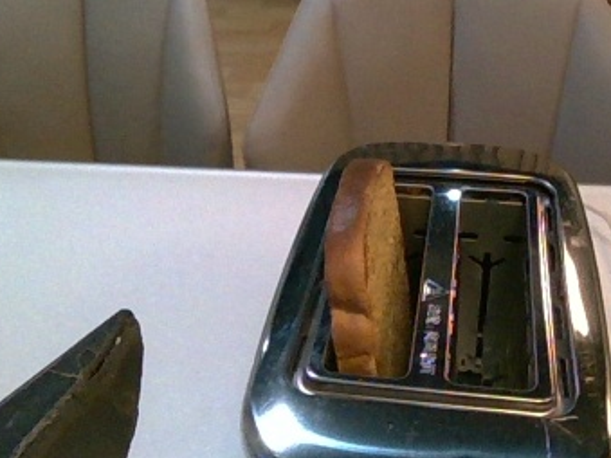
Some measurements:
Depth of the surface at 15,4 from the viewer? 967 mm
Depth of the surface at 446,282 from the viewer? 338 mm
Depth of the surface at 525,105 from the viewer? 862 mm
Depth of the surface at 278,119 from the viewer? 820 mm
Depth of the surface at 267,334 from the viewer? 325 mm
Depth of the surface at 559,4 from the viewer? 823 mm
